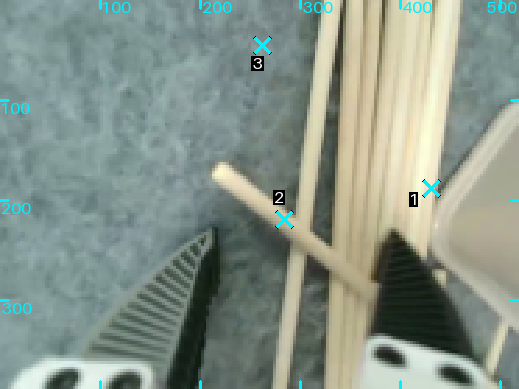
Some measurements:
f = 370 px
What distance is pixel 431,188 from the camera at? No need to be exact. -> In this image, the depth of pixel 431,188 is roughly 14 centimetres.
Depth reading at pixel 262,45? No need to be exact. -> The distance between the lens and pixel 262,45 is 11 centimetres.
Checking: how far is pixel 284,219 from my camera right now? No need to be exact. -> Looking through the camera, pixel 284,219 is about 12 centimetres away.
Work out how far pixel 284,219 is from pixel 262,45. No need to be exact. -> As the crow flies, pixel 284,219 to pixel 262,45 is 6 centimetres.
